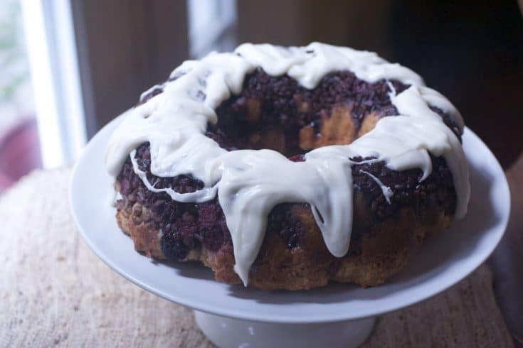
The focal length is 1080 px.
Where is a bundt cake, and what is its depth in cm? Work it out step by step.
Position in the image: (288, 167)
Endpoints: (109, 167), (465, 165)
Span in pixels = sqrt((465 - 109)**2 + (167 - 165)**2) = 356 px
Real span ~ 24.6 cm
Distance from the camera = focal length * real span / span in pixels = 1080 * 24.6 / 356 = 74.6 cm
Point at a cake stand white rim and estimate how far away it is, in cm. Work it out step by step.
Position in the image: (279, 317)
Endpoints: (83, 238), (467, 274)
Span in pixels = sqrt((467 - 83)**2 + (274 - 238)**2) = 386 px
Real span ~ 25.2 cm
Distance from the camera = focal length * real span / span in pixels = 1080 * 25.2 / 386 = 70.5 cm
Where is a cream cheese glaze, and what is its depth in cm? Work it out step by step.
Position in the image: (271, 167)
Endpoints: (109, 142), (459, 142)
Span in pixels = 459 - 109 = 350 px
Real span ~ 24.6 cm
Distance from the camera = focal length * real span / span in pixels = 1080 * 24.6 / 350 = 75.9 cm
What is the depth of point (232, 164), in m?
0.722
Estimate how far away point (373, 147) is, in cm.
74.7
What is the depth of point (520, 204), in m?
1.004
